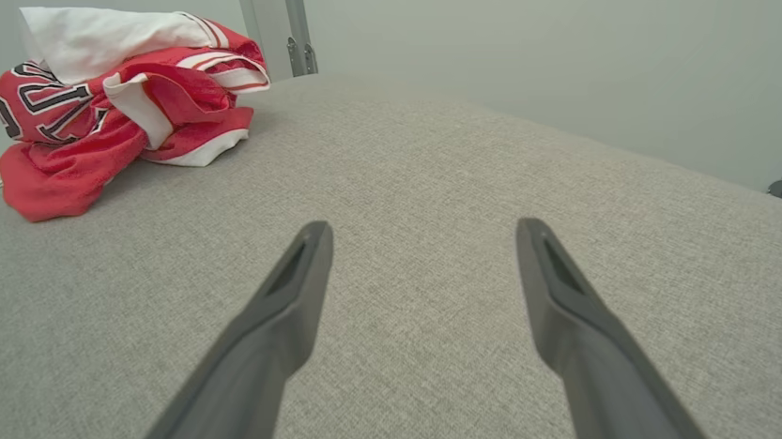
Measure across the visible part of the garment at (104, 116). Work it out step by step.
Actual size ≈ 17.3 cm
Endpoints: (6, 130), (235, 98)
Size in pixels = √((235 − 6)² + (130 − 98)²) = 231 px
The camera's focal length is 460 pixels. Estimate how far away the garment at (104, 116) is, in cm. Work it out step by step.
Depth = focal length × actual size ÷ size in pixels = 460 × 17.3 ÷ 231 = 34.5 cm
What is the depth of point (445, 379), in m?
0.195
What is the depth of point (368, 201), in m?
0.306
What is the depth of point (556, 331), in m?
0.084
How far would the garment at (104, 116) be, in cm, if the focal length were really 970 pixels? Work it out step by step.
Depth = focal length × actual size ÷ size in pixels = 970 × 17.3 ÷ 231 = 72.6 cm
